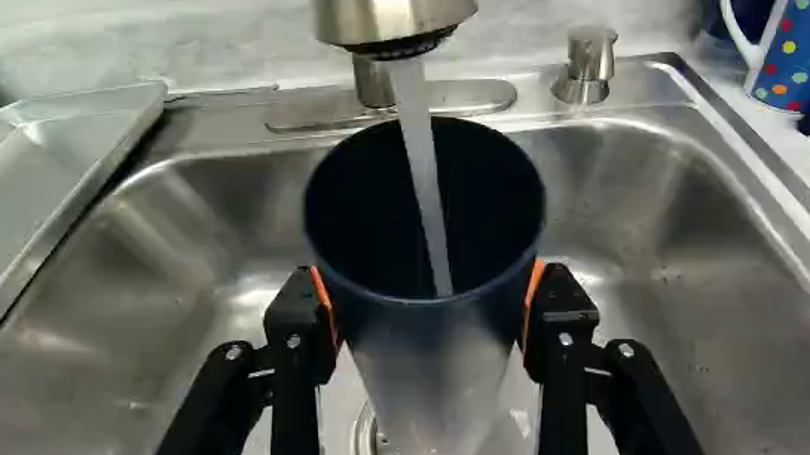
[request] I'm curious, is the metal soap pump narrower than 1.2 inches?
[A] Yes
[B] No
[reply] B
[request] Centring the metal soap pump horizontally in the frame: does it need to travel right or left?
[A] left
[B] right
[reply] A
